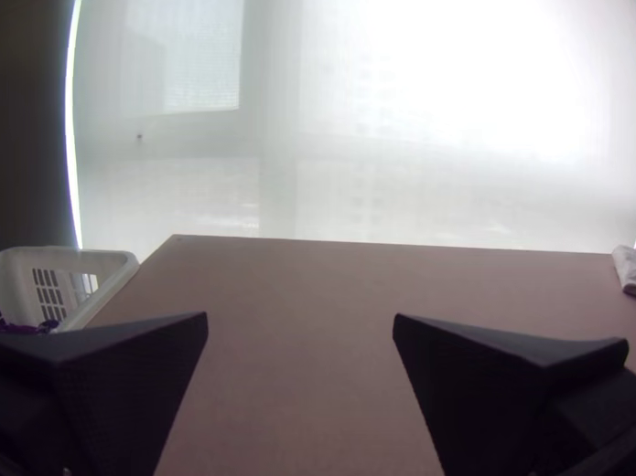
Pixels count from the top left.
nearest pick (the spot at pixel column 229, row 457, the spot at pixel column 434, row 296): The spot at pixel column 229, row 457.
camera range to the spot at pixel column 244, row 239: 50 centimeters.
distance the spot at pixel column 208, row 95 to the spot at pixel column 332, row 396: 61 centimeters.
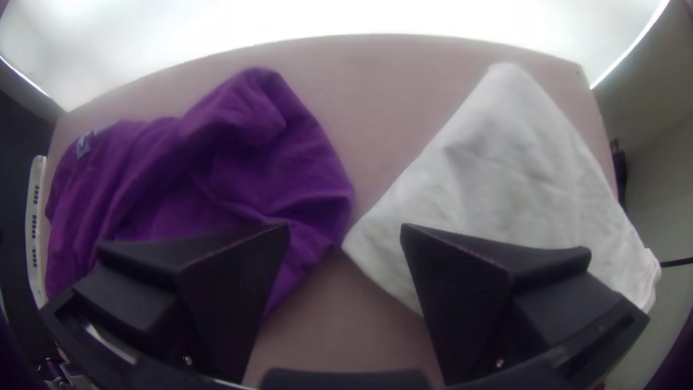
nearest pick (the spot at pixel column 298, row 193, the spot at pixel column 185, row 35): The spot at pixel column 298, row 193.
camera range to the spot at pixel column 521, row 85: 14 centimeters.
distance the spot at pixel column 314, row 310 to the spot at pixel column 154, row 117: 29 centimeters.
